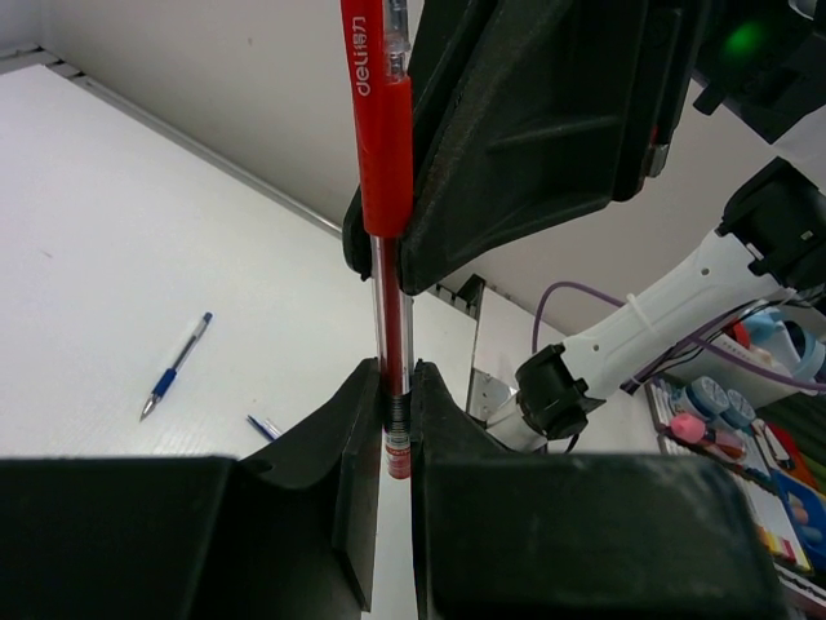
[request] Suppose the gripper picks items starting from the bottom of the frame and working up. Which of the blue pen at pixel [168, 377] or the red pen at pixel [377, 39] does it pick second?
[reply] the red pen
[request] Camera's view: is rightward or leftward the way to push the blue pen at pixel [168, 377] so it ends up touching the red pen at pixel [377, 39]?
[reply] rightward
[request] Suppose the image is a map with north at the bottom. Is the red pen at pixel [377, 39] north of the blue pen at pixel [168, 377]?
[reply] no
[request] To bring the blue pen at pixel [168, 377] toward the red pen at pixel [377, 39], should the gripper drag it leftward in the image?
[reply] no
